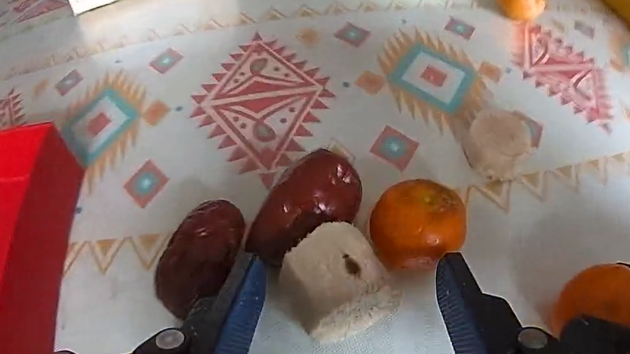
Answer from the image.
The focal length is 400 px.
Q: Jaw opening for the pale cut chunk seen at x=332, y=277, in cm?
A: 2.8 cm
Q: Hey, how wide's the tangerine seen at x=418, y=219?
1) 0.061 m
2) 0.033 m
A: 2
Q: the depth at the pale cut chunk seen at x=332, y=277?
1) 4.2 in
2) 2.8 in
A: 1
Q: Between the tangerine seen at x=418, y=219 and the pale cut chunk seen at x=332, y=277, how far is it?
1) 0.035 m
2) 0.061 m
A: 1
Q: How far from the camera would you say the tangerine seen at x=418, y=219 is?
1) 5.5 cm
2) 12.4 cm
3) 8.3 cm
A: 2
